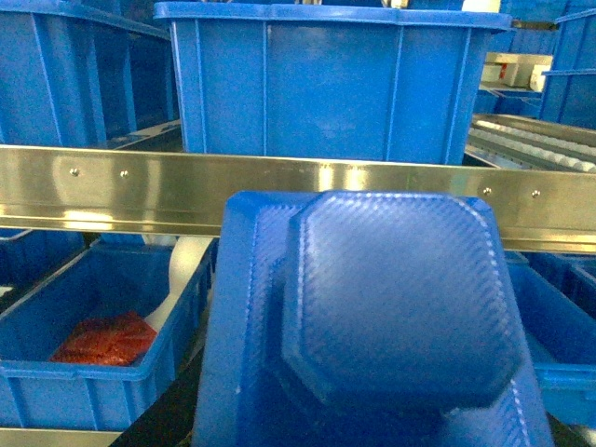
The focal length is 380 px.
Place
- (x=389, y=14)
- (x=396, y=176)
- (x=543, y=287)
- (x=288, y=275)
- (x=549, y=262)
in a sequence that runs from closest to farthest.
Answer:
(x=288, y=275)
(x=389, y=14)
(x=396, y=176)
(x=543, y=287)
(x=549, y=262)

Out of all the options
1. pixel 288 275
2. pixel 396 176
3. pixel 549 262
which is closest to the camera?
pixel 288 275

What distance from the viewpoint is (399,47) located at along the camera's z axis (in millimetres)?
363

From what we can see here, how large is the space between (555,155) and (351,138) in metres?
0.505

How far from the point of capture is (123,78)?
0.491 metres

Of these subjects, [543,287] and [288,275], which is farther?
[543,287]

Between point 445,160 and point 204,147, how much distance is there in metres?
0.261

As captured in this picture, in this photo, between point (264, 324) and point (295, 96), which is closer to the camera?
point (264, 324)

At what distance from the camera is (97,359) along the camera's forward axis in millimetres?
832

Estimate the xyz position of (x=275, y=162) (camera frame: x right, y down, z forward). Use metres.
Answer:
(-0.032, -0.073, 0.392)

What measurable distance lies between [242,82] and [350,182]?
0.150 metres

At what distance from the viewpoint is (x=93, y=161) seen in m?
0.382

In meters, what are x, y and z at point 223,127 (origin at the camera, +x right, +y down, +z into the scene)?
(-0.088, -0.112, 0.398)

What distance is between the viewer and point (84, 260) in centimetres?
101.0

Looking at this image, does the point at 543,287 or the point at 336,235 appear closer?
the point at 336,235

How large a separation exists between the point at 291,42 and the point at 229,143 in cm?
12.0

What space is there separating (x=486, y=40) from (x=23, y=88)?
472mm

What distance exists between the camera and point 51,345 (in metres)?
0.882

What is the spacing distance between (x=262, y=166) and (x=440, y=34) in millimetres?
216

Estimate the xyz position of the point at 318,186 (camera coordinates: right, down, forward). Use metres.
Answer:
(0.014, -0.050, 0.404)

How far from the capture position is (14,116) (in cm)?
40.5

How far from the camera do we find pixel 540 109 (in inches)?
48.32

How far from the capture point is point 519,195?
1.385 ft
